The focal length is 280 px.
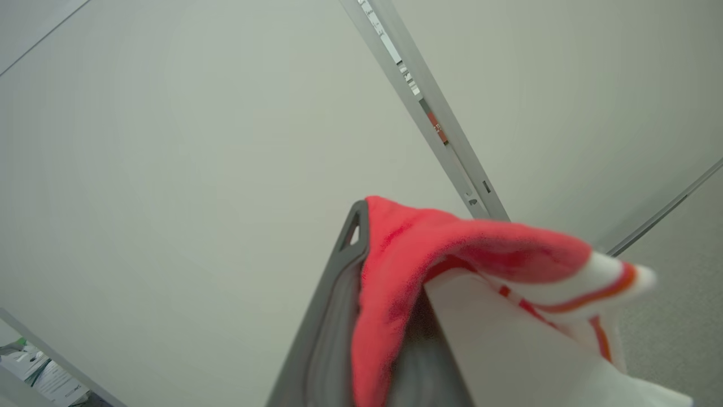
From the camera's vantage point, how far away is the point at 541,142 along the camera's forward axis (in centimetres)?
63.7

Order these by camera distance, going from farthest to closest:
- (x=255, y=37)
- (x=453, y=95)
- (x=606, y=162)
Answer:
1. (x=606, y=162)
2. (x=453, y=95)
3. (x=255, y=37)

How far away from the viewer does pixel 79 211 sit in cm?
53.7

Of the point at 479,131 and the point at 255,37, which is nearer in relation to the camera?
the point at 255,37

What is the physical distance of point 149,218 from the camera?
1.846 ft

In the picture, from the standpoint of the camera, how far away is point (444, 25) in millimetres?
557

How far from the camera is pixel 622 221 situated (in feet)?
2.34

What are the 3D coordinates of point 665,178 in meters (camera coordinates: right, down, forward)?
(0.815, -0.044, 0.699)

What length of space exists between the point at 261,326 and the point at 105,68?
62.3 cm

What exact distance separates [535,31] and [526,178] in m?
0.32

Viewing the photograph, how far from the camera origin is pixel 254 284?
0.63 metres

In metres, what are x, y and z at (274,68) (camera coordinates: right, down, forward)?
(-0.170, -0.247, 0.534)

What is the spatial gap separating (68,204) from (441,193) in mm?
787

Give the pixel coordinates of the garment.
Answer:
(430, 249)

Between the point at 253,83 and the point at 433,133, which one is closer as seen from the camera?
the point at 253,83

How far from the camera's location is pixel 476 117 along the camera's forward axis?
23.90 inches

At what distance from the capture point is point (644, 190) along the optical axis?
0.70m

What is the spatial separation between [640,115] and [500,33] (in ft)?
1.40
